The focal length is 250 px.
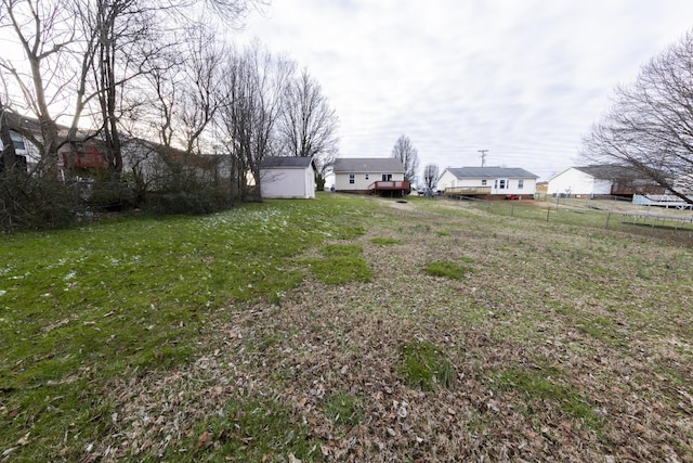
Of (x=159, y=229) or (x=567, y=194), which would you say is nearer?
(x=159, y=229)

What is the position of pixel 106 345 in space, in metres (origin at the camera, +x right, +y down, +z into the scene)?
(-2.62, 1.24, 2.78)

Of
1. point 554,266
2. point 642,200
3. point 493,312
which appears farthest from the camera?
point 642,200

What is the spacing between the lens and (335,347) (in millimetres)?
3043

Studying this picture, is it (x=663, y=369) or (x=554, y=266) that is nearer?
(x=663, y=369)

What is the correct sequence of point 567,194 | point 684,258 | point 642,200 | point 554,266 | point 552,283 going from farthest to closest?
1. point 567,194
2. point 642,200
3. point 684,258
4. point 554,266
5. point 552,283

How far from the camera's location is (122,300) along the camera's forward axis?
11.9 ft

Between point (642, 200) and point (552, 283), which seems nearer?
point (552, 283)

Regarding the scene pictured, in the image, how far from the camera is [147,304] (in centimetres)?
360

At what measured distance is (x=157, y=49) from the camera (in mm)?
8797

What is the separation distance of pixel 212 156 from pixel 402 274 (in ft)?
40.5

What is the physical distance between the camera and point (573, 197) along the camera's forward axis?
37.6 metres

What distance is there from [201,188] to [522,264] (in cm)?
1226

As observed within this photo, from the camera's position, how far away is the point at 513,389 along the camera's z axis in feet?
8.11

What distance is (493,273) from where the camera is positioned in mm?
5504

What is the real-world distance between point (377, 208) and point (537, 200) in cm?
2793

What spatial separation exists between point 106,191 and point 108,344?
31.3ft

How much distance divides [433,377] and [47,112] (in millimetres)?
12490

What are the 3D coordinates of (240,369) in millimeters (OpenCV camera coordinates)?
(-1104, 1438, 2660)

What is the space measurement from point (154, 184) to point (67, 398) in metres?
10.6

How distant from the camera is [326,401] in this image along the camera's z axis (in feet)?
7.61

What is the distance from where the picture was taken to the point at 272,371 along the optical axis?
8.67 feet

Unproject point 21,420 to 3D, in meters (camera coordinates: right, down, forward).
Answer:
(-2.47, 1.43, 1.93)
